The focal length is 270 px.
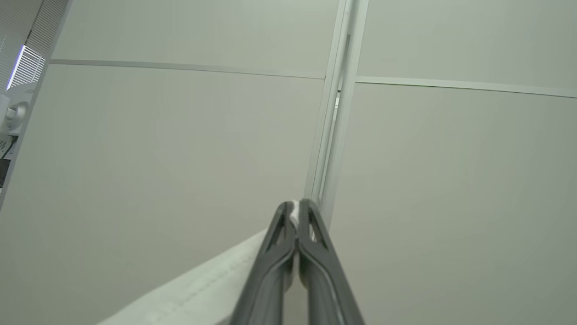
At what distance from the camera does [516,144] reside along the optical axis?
1.485 feet

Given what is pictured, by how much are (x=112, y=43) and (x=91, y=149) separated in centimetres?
27.1

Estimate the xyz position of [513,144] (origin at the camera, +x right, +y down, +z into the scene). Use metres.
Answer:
(0.386, -0.032, 0.454)

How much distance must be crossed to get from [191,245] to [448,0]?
27.39 inches

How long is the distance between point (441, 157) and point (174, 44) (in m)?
0.620

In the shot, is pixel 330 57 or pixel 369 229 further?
pixel 330 57

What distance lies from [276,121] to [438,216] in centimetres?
34.5

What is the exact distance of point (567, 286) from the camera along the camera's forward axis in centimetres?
39.1

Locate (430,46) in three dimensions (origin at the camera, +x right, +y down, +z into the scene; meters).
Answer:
(0.267, -0.219, 0.520)

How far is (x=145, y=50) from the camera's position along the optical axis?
0.659 metres

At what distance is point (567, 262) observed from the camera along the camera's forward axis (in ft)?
1.309

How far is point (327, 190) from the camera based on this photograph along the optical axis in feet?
1.641

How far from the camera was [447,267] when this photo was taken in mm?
430

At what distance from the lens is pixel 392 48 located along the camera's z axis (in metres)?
0.541

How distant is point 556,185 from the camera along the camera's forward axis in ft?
1.405

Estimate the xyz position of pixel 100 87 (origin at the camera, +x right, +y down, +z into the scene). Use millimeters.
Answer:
(-451, -178, 660)

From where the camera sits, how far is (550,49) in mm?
480

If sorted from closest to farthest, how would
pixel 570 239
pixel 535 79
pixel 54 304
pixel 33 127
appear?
1. pixel 570 239
2. pixel 535 79
3. pixel 54 304
4. pixel 33 127

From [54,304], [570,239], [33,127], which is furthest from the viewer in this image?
[33,127]

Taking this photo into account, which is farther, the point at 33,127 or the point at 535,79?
the point at 33,127

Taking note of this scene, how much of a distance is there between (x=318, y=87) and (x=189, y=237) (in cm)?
39.6

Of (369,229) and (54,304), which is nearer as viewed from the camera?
(369,229)

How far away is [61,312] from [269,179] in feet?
1.748
